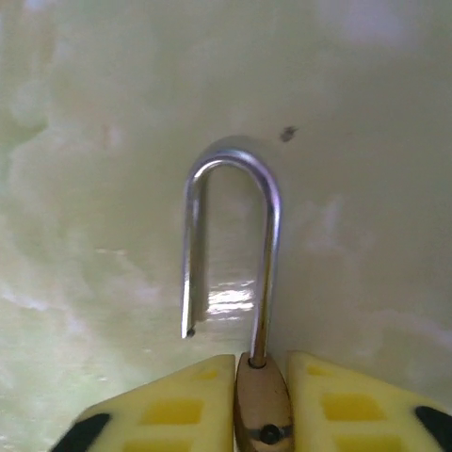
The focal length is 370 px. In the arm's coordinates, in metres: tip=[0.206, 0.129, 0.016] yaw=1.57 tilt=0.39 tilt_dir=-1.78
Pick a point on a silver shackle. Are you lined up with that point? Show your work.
Silver shackle: at (231, 155)
Going straight down, the gripper lands at: (261, 370)
Gap right in the image ≈ -0.007 m
Gap up in the image ≈ 0.053 m
Image right, in the arm's axes = (cos(yaw), sin(yaw)) = (cos(1.57), sin(1.57)) = (0.001, 1.000)
Image up, in the arm's axes = (-sin(yaw), cos(yaw)) = (-1.000, 0.001)
Move = gap right × image right + gap up × image up = -0.007 × (0.001, 1.000) + 0.053 × (-1.000, 0.001) = (-0.053, -0.007) m
Goal = tip + move = (0.206, 0.129) + (-0.053, -0.007) = (0.153, 0.122) m
Distance to move = √((-0.053)² + (-0.007)²) = 0.053 m
Lined up (within 0.02 m)? 0.053 ≥ 0.02, so no
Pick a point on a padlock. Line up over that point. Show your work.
Padlock: at (264, 406)
Going straight down, the gripper lands at: (261, 370)
Gap right in the image ≈ 0.005 m
Gap up in the image ≈ 0.001 m
Image right, in the arm's axes = (cos(yaw), sin(yaw)) = (cos(1.57), sin(1.57)) = (0.001, 1.000)
Image up, in the arm's axes = (-sin(yaw), cos(yaw)) = (-1.000, 0.001)
Move = gap right × image right + gap up × image up = 0.005 × (0.001, 1.000) + 0.001 × (-1.000, 0.001) = (-0.001, 0.005) m
Goal = tip + move = (0.206, 0.129) + (-0.001, 0.005) = (0.205, 0.134) m
Distance to move = √((-0.001)² + 0.005²) = 0.005 m
Lined up to begin with (within 0.02 m)? 0.005 < 0.02, so yes
